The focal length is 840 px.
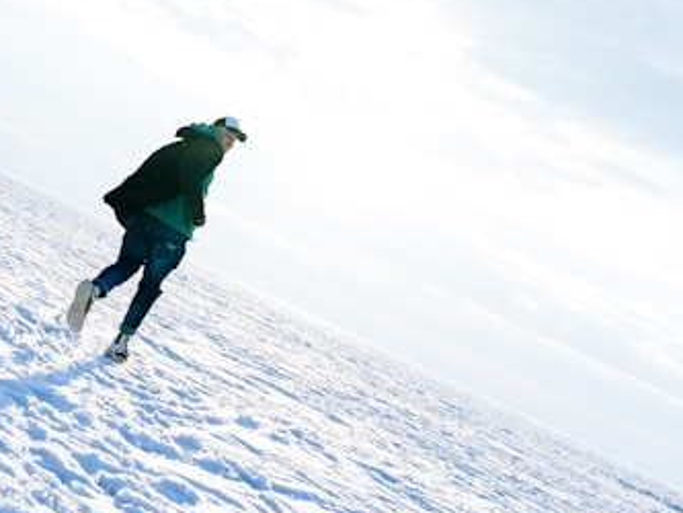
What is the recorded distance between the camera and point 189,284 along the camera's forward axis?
121 feet

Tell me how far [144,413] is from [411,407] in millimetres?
16781

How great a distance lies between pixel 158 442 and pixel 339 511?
205 cm

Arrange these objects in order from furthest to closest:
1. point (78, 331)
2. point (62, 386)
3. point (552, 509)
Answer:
point (552, 509) > point (78, 331) > point (62, 386)

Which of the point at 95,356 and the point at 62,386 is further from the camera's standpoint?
the point at 95,356

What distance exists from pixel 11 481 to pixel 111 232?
30.3 meters

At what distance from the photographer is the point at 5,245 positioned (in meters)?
14.9

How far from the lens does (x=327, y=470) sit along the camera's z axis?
10.3 meters

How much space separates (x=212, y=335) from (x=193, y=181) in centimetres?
1028

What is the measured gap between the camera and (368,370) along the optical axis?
31.1m

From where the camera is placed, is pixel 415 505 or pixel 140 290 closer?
pixel 140 290

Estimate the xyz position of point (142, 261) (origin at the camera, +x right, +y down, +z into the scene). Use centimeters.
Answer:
(-215, 7, 883)

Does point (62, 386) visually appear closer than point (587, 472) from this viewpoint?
Yes

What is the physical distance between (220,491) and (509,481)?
12.4m

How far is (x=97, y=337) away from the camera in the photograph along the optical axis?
11.0m

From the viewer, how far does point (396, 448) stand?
1511 centimetres

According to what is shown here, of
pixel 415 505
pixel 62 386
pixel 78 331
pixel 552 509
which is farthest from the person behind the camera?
pixel 552 509

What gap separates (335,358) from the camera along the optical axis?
29.3 m

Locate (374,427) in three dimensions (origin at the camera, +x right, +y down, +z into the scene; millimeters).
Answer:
(350, 2956, 16181)

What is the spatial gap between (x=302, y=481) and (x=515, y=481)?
36.1 feet

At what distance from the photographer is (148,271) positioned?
29.2 ft

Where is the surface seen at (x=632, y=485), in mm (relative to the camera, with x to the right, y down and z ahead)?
(11165, 9098, 41118)

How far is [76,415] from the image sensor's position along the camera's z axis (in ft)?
23.2
